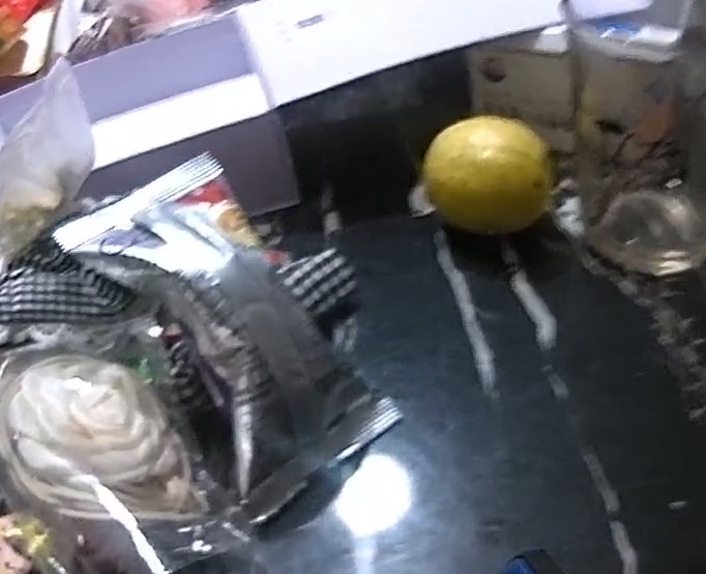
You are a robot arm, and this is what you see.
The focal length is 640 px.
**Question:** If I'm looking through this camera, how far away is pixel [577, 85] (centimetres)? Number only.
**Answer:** 24.2

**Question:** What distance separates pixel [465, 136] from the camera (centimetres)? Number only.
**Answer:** 27.9

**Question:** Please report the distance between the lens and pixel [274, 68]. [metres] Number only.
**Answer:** 0.352

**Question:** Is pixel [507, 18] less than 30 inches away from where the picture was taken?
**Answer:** yes

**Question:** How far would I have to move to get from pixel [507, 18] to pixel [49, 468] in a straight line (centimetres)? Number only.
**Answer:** 31.6

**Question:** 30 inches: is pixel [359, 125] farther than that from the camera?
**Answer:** no

